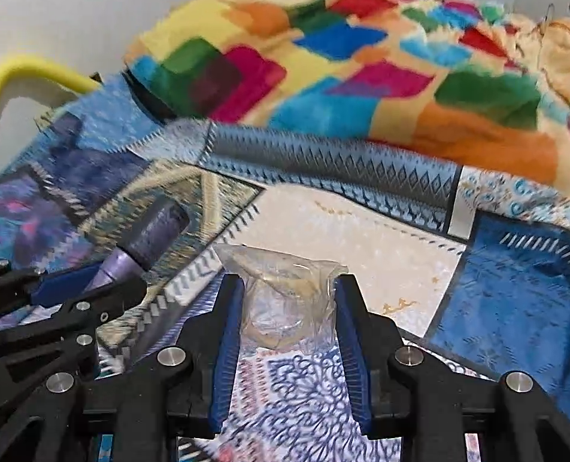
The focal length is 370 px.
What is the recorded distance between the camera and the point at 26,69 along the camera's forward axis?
862mm

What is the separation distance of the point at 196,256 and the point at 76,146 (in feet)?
1.239

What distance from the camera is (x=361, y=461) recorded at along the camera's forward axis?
224mm

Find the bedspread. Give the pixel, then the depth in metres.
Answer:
[533, 303], 0.277 metres

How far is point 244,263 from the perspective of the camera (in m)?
0.149

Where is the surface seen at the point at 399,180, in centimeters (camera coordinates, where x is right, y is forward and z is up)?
(13.2, 41.2, 5.7)

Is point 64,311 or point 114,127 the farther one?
point 114,127

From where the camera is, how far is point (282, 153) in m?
0.494

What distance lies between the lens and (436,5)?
2.579ft

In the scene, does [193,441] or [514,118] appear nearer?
[193,441]

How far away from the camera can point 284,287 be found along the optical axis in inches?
5.55

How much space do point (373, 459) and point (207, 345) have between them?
212 mm

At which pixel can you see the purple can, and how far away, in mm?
[151, 242], 191 mm

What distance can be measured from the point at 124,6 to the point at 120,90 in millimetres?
792

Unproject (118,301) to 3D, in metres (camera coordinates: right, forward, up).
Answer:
(-0.084, 0.172, -0.037)

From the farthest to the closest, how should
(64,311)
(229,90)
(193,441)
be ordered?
(229,90)
(193,441)
(64,311)

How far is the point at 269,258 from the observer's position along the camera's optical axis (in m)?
0.150

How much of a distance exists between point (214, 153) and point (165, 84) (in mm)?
176

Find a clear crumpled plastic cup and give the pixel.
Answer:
[278, 303]

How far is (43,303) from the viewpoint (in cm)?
16.0
